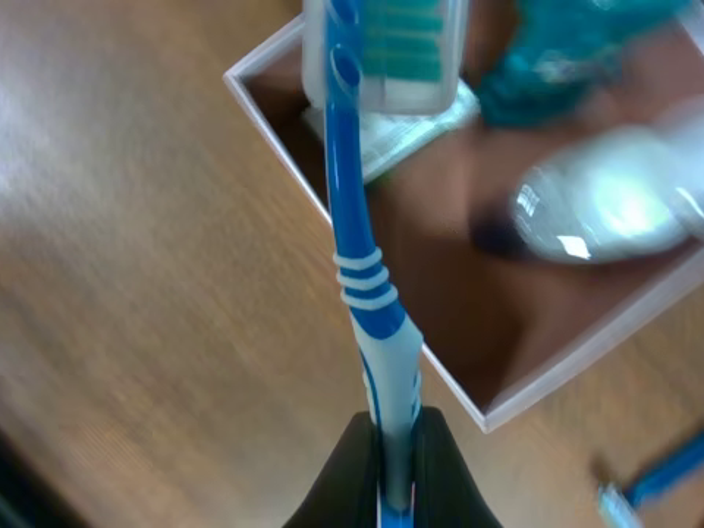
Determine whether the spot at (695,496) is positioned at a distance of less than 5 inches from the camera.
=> No.
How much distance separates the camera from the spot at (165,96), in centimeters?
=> That's 31.0 centimeters.
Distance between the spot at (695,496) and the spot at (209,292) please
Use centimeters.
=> The distance is about 34.0 centimeters.
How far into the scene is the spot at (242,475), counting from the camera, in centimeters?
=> Roughly 30.5 centimeters.
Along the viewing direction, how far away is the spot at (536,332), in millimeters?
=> The camera is 297 millimeters from the spot at (536,332).
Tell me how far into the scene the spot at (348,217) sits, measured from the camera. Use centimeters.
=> I'd say 8.7 centimeters.
